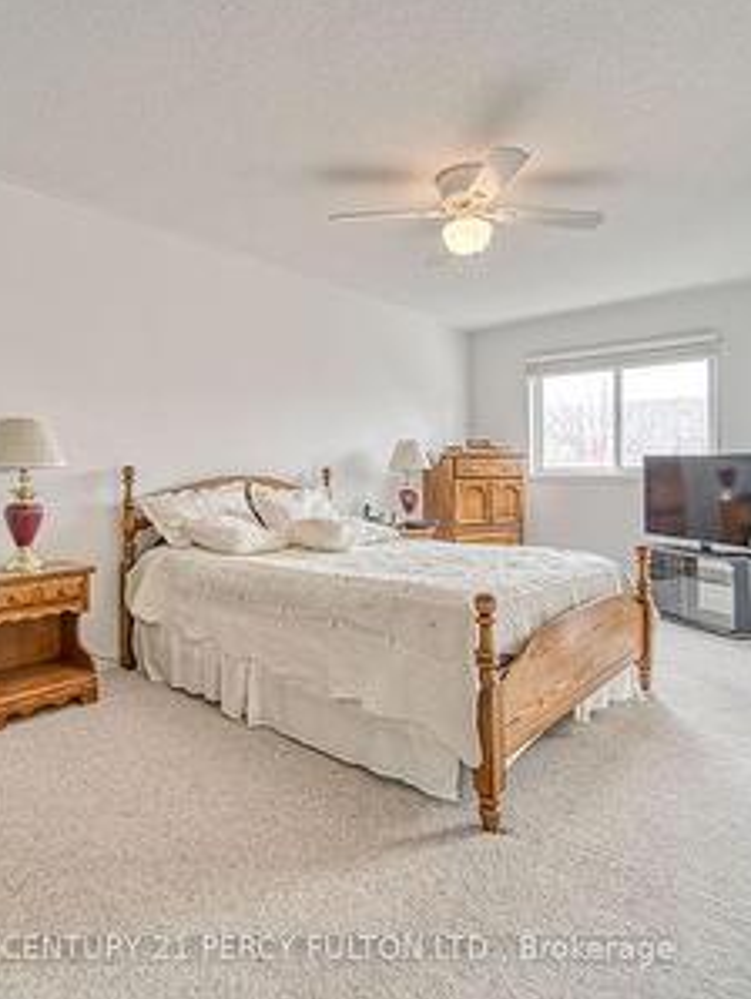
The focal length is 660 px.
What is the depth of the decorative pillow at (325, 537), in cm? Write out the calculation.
Edge pixels: (286, 535), (356, 535)
True span ≈ 38.4 cm
Span in the image = 356 − 286 = 70 px
Distance from the camera = focal length × true span / span in the image = 660 × 38.4 / 70 = 362.1 cm
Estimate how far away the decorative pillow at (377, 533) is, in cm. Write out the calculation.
Edge pixels: (351, 534), (398, 533)
True span ≈ 29.3 cm
Span in the image = √((398 − 351)² + (534 − 533)²) = 47 px
Distance from the camera = focal length × true span / span in the image = 660 × 29.3 / 47 = 411.4 cm
